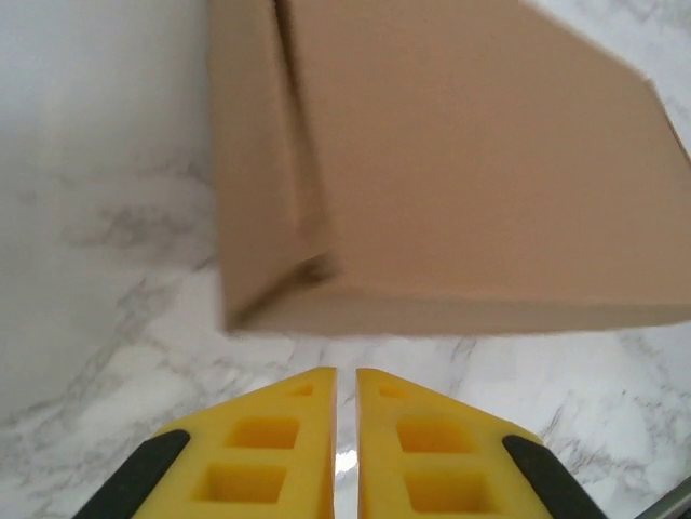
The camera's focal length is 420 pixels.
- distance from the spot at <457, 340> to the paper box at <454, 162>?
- Approx. 5 inches
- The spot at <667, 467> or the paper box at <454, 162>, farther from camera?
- The spot at <667, 467>
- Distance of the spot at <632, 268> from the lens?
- Approx. 6 inches
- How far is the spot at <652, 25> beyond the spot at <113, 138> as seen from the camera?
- Approx. 11 inches
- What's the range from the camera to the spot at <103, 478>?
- Approx. 5 inches
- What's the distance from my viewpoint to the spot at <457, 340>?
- Approx. 9 inches
